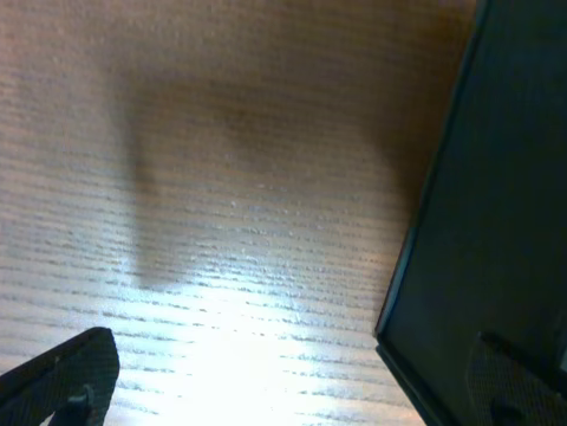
What's the range from the camera to pixel x=134, y=38 (millimeters)? Use a full sentence. From the lens, pixel x=134, y=38 is about 134 millimetres away.
Give the depth of pixel x=10, y=34 relative to the camera. Give it in millimeters. Use a full sentence. From the lens, pixel x=10, y=34 is about 129 millimetres away.
Is the distance from the camera to pixel x=2, y=53 smaller than the distance from the camera to pixel x=441, y=120? yes
Is it more than 70 millimetres from the camera to pixel x=110, y=195? yes
Is pixel x=324, y=102 more than 300 millimetres from where the picture was taken? no
Distance of pixel x=187, y=232 from the lens (millimeters)? Use a full sentence. The z-distance from the camera to pixel x=187, y=232 is 149 millimetres.
